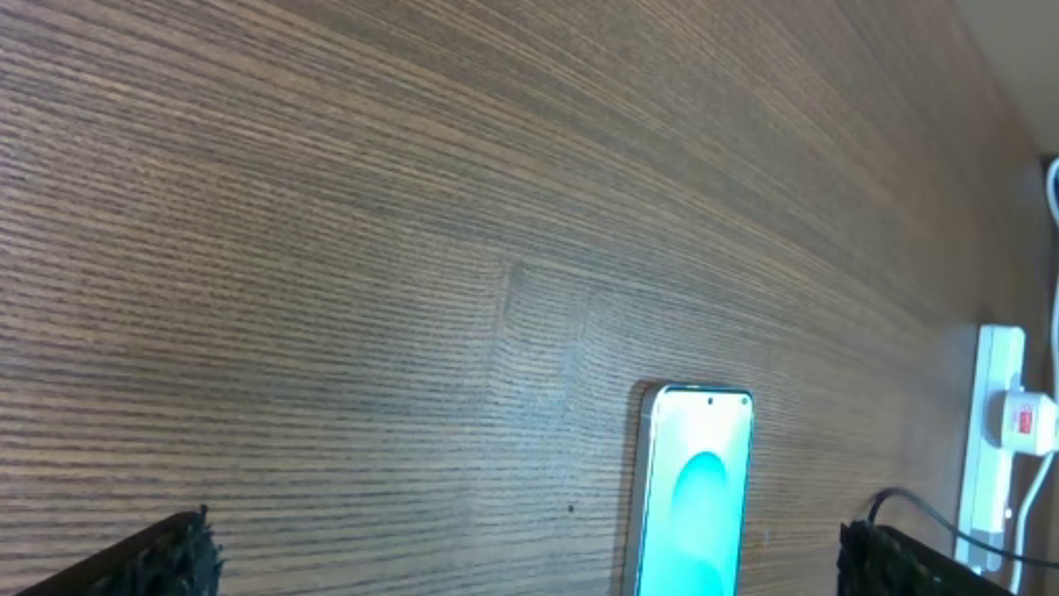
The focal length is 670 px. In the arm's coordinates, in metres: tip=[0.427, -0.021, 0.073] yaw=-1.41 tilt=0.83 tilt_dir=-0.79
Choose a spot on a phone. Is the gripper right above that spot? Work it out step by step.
Phone: pixel (697, 417)
Spot straight below the gripper: (291, 451)
Error right in the picture ≈ 0.160 m
Error up in the picture ≈ -0.007 m, ignoring height (the point only appears above the landing spot because of the viewpoint)
Picture right, in the arm's axes = (cos(yaw), sin(yaw)) = (cos(-1.41), sin(-1.41)) = (0.160, -0.987)
Picture up, in the arm's axes = (-sin(yaw), cos(yaw)) = (0.987, 0.160)
Move = error right * picture right + error up * picture up = 0.160 * (0.160, -0.987) + (-0.007) * (0.987, 0.160) = (0.019, -0.159) m
Target = tip + move = (0.427, -0.021) + (0.019, -0.159) = (0.446, -0.180) m
Length of the move = sqrt(0.019^2 + (-0.159)^2) = 0.160 m
Lined up (within 0.02 m)? 0.160 >= 0.02, so no
